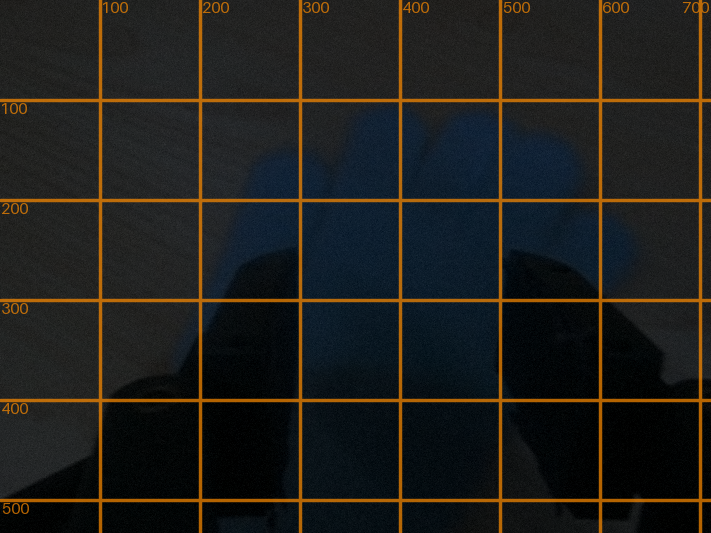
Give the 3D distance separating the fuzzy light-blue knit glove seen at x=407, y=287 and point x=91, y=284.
Just about 7.9 cm.
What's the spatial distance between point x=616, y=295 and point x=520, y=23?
I'd say 8.4 cm.
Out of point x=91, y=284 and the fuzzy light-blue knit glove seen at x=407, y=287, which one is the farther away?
Point x=91, y=284 lies farther out.
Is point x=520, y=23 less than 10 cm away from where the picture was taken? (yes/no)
No.
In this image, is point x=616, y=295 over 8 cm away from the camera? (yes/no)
Yes.
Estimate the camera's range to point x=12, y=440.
Approximately 12.7 cm.
